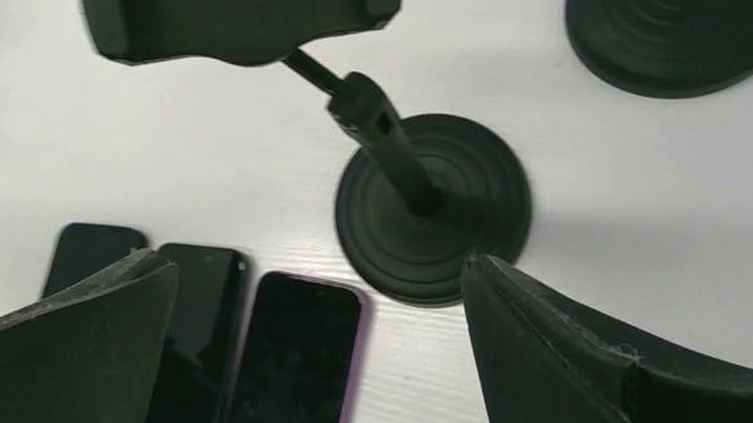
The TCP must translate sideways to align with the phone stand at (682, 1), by 19.2cm to the right.
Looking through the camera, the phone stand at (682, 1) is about 29.8cm away.
